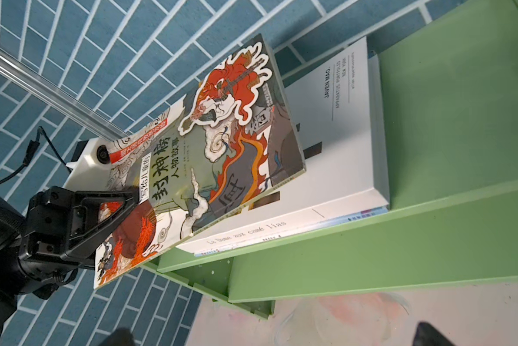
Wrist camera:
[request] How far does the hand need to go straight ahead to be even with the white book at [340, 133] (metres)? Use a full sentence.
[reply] The remaining forward travel before the fingers are even with the white book at [340, 133] is 0.186m.
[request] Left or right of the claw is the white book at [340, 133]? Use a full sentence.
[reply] The side of the gripper that the white book at [340, 133] is on is the right.
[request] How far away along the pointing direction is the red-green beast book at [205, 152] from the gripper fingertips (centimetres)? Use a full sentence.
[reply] Measured along the approach axis, the fingertips are short of the red-green beast book at [205, 152] by 17.4cm.
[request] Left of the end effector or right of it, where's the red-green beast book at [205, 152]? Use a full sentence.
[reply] In this image, the red-green beast book at [205, 152] sits on the gripper's left.
